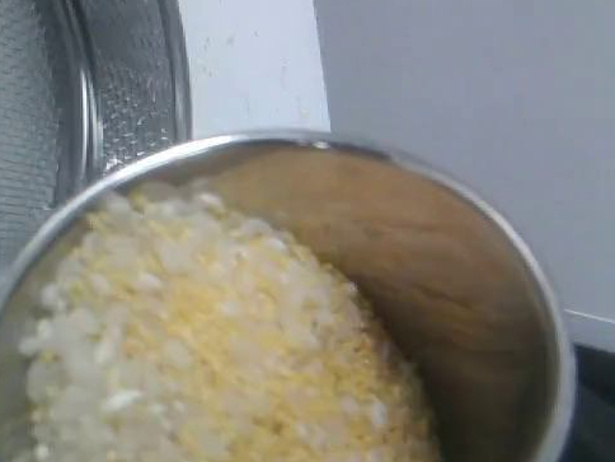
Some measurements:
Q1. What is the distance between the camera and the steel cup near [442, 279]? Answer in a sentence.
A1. It's roughly 0.099 meters from the lens.

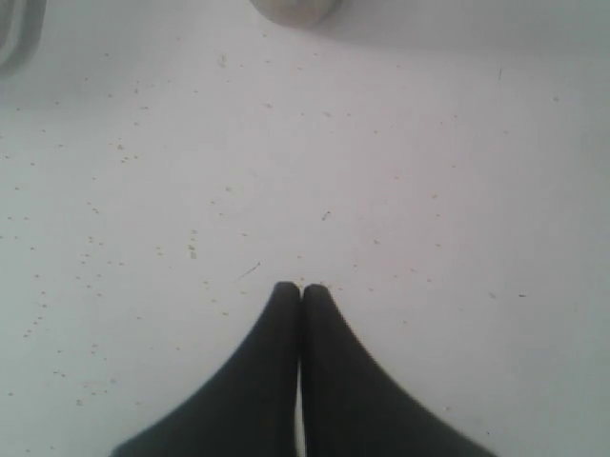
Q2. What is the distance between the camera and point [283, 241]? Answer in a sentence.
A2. It's roughly 0.334 meters from the lens.

